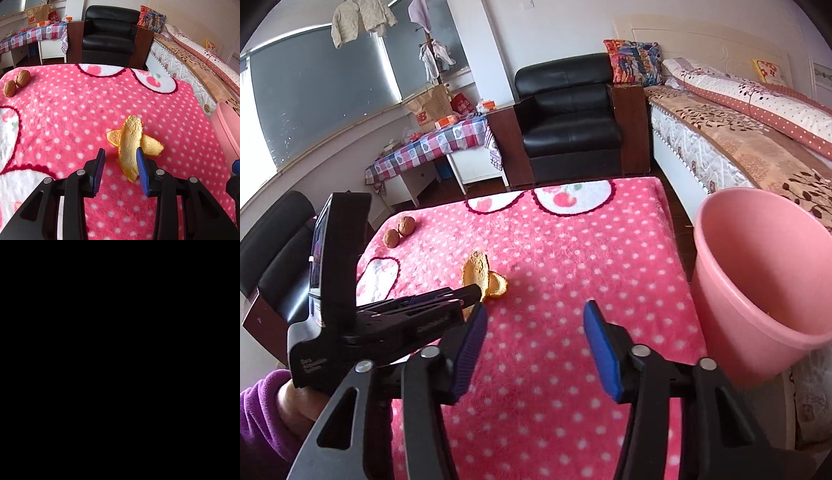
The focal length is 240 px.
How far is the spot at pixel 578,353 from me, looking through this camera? The camera sees the spot at pixel 578,353 at a depth of 0.168 meters.
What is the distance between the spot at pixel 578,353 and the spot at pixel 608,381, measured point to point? Between the spot at pixel 578,353 and the spot at pixel 608,381, the distance is 0.101 meters.
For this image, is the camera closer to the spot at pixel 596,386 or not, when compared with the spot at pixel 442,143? yes
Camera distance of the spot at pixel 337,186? The spot at pixel 337,186 appears at a camera distance of 1.384 meters.
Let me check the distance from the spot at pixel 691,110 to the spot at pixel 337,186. Taking depth into account, the spot at pixel 691,110 and the spot at pixel 337,186 are 2.307 meters apart.
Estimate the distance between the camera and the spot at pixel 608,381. The spot at pixel 608,381 has a depth from the camera of 0.074 meters.
